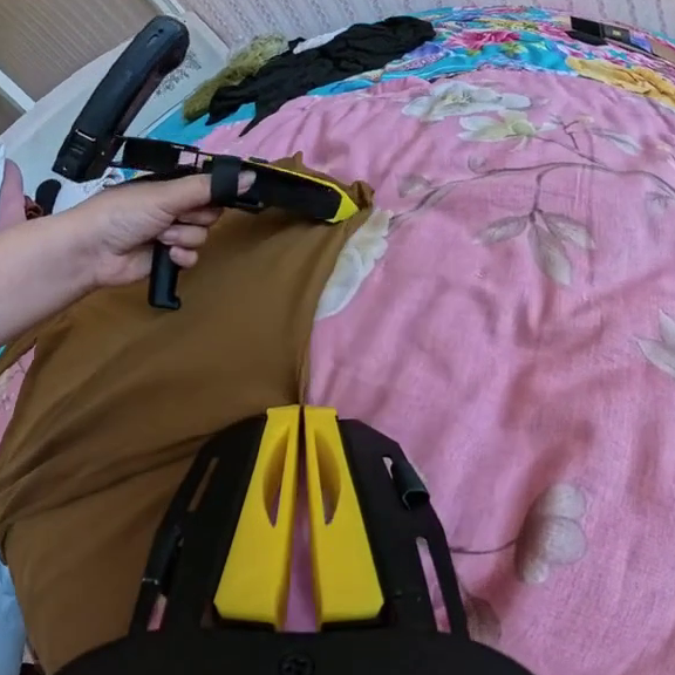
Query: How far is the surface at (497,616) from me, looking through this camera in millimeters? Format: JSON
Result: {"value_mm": 83}
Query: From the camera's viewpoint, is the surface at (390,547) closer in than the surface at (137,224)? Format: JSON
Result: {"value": true}
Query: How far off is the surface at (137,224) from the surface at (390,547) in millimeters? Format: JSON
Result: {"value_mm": 220}
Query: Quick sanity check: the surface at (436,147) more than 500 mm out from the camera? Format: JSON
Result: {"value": false}
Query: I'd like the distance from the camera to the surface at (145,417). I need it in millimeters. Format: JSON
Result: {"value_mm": 206}
